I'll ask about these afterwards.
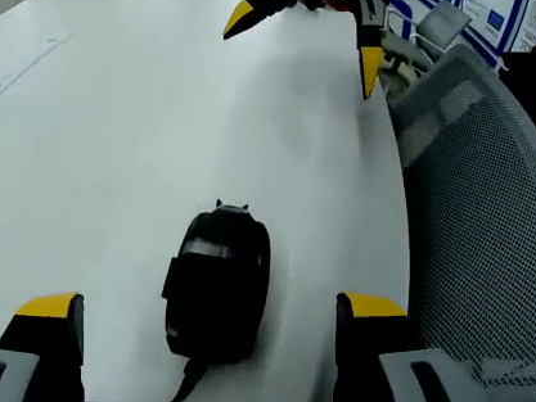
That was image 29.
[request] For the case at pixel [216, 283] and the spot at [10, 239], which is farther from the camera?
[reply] spot at [10, 239]
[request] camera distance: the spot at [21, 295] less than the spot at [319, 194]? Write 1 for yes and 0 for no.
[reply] 1
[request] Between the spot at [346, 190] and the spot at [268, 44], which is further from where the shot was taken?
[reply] spot at [268, 44]
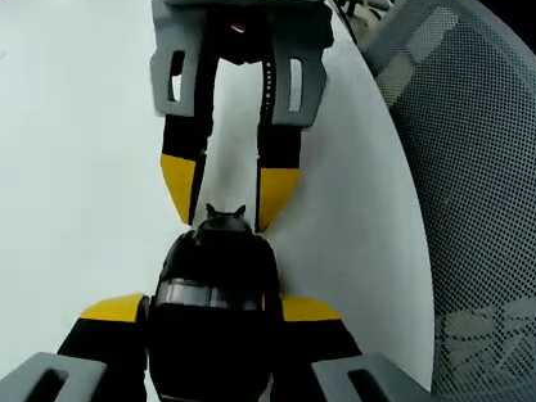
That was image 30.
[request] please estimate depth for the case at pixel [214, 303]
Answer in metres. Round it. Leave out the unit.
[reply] 0.08
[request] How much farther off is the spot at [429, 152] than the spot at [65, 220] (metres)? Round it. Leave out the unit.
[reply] 0.09
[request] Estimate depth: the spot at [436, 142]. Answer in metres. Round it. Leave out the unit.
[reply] 0.24
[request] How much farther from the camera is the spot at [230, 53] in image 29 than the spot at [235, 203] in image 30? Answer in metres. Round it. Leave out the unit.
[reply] 0.17
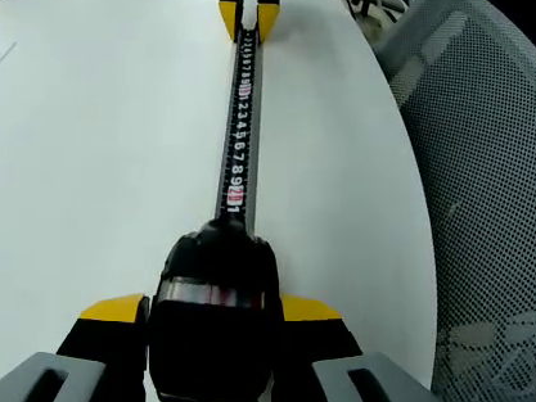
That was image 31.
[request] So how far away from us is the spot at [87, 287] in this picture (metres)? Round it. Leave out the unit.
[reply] 0.15
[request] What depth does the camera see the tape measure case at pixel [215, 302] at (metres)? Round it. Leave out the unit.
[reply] 0.08
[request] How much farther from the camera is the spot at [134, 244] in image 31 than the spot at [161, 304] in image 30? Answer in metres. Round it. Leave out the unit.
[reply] 0.09
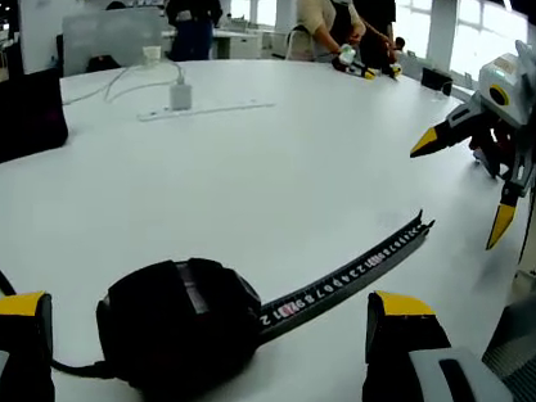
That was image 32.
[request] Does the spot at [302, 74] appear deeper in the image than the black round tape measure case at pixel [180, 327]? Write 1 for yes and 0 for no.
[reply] 1
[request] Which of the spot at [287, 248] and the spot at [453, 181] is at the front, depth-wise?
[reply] spot at [287, 248]
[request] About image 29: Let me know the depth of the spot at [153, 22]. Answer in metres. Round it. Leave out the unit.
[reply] 0.40
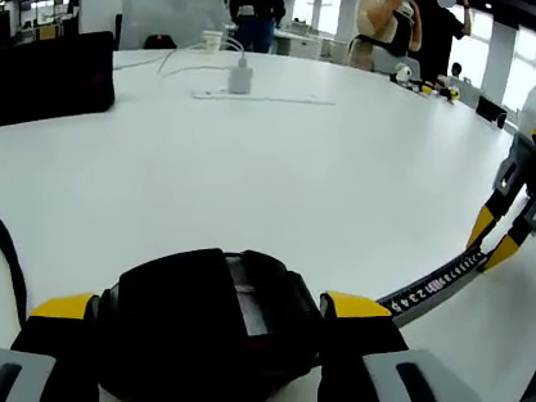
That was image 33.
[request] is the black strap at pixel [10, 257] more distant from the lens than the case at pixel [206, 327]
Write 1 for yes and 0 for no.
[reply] 1
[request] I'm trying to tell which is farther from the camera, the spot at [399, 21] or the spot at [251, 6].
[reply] spot at [251, 6]
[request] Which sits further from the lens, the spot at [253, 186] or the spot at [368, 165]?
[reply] spot at [368, 165]
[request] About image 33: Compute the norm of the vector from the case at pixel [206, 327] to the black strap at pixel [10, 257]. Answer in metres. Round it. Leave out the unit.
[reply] 0.18
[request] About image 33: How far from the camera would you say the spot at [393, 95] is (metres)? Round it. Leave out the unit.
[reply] 0.83
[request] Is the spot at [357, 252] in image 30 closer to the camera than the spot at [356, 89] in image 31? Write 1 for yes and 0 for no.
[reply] 1
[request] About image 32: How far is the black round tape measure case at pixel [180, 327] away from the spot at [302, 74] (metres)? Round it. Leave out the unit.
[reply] 1.04
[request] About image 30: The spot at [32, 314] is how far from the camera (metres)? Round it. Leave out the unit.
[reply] 0.13
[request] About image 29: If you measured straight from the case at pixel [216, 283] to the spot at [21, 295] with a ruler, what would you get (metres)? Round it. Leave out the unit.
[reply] 0.18
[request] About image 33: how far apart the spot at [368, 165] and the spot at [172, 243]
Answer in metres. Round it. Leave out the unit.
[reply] 0.27
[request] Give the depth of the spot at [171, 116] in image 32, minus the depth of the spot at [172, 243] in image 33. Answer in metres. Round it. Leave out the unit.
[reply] 0.29
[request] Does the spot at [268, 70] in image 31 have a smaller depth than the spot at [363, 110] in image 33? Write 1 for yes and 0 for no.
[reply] 1
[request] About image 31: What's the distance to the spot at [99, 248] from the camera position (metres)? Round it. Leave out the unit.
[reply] 0.16
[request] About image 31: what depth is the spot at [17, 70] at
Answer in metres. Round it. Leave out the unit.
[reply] 0.23
